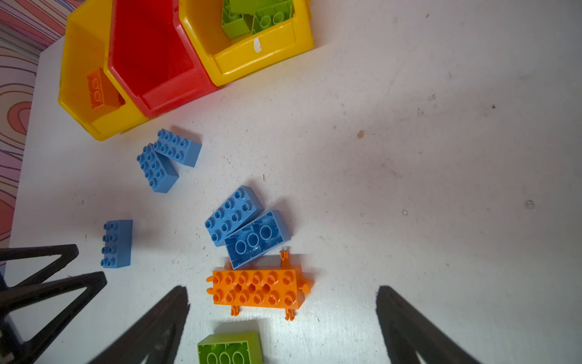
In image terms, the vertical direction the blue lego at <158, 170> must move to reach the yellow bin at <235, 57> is up.
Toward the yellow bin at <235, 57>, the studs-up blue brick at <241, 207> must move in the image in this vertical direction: up.
